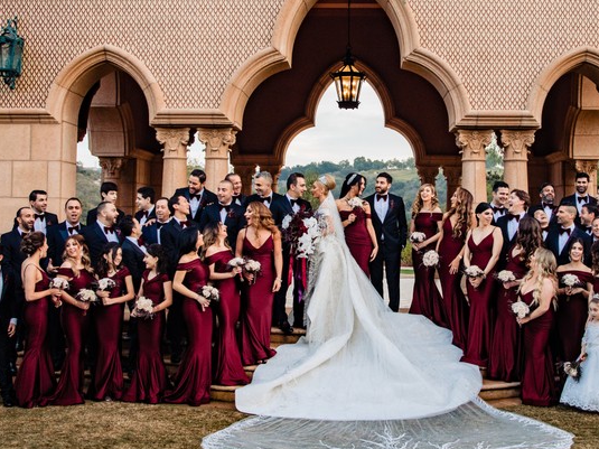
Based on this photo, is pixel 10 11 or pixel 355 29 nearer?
pixel 10 11

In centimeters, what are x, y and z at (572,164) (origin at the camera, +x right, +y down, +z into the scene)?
(560, -124, 1528)

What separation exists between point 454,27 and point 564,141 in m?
6.01

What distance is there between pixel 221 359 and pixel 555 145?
10.5 metres

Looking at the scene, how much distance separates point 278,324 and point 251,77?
3587 mm

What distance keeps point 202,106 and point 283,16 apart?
169 cm

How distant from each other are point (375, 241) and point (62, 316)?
11.2ft

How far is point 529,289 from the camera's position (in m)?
7.30

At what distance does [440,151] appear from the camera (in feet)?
54.3

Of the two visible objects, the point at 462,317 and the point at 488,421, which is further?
the point at 462,317

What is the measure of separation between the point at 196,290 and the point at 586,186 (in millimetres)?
4761

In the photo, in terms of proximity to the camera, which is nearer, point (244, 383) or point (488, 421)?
point (488, 421)

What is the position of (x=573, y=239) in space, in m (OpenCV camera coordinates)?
(2.73, 0.14, 7.43)

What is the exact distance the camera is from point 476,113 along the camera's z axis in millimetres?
10247

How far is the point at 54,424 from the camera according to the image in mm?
6793

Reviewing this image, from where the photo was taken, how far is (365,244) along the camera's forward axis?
28.3 feet

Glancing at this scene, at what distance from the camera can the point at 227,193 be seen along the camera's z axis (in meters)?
8.50

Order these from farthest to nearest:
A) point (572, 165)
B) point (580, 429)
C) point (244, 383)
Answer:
point (572, 165) → point (244, 383) → point (580, 429)

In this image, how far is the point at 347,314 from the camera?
298 inches

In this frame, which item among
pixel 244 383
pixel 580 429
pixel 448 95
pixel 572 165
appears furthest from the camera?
pixel 572 165

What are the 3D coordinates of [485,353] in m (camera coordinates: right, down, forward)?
(1.93, 1.33, 7.83)

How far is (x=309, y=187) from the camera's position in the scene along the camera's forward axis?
34246mm

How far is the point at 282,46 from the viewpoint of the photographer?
10.5 meters
